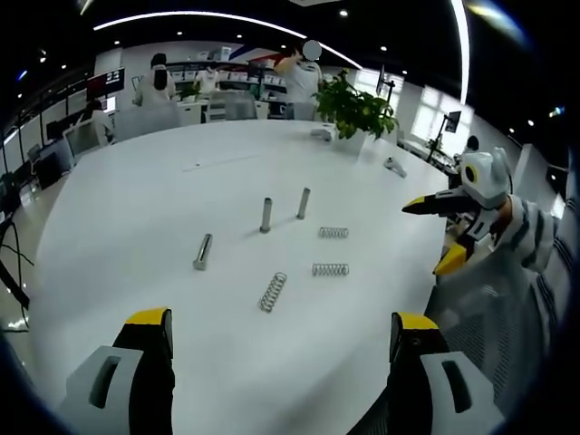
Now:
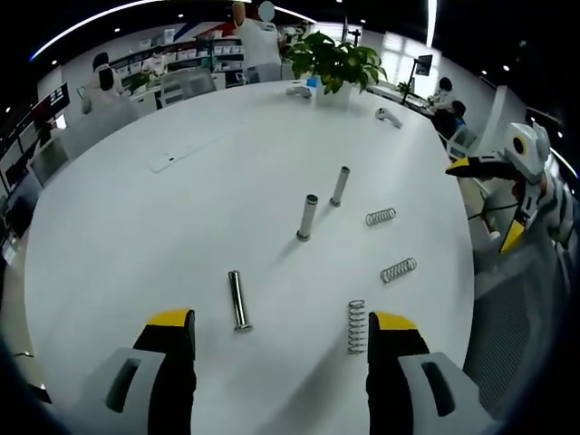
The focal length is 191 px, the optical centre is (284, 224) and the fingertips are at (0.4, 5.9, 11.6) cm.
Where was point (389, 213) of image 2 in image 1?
[342, 232]
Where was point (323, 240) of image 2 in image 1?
[279, 236]
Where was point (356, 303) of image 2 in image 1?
[283, 278]
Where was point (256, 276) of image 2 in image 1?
[222, 242]
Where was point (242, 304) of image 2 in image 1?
[205, 251]
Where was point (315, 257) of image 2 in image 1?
[267, 245]
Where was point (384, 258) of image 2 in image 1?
[322, 259]
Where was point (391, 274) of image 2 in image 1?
[323, 270]
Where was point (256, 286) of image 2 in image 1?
[219, 247]
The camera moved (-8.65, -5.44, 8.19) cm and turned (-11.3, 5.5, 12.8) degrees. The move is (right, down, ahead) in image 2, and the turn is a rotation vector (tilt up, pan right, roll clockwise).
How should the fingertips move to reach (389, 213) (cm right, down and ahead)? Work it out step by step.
Match in image 1: (342, 232)
Lens distortion: too large to triangulate
Depth by eye ≈ 24.5 cm
Right of the camera ≈ 15.0 cm
Down from the camera ≈ -1.6 cm
From the fingertips = (right, down, depth) - fingertips = (15.0, -1.6, 24.5) - (0.4, 5.9, 11.6) = (14.6, -7.5, 12.9) cm
Between the fingers? no
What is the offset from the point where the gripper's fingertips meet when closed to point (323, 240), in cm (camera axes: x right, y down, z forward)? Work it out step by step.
Match in image 1: (279, 236)
Lens distortion: small
Corrected for the turn = (279, 236) rotated by (11.3, -5.5, -12.8) degrees = (259, 201)
Shift in x = 259 - 323 = -64 px
Pixels from centre = 259 - 284 = -25 px
Depth = (focal length × move right - pixels from centre × move ahead) / shift = (191 × (-8.65) - (-25) × 8.19) / (-64) = (-1652.15 - (-204.75)) / (-64) = -1447.4 / (-64) = 22.6 cm
Right of the camera = (x - centre x) × depth / focal length = (323 - 284) × 22.6 / 191 = 4.6 cm
Down from the camera = (y - centre y) × depth / focal length = (240 - 224) × 22.6 / 191 = 1.9 cm
From the fingertips = (right, down, depth) - fingertips = (4.6, 1.9, 22.6) - (0.4, 5.9, 11.6) = (4.2, -4.0, 11.0) cm
Between the fingers? no
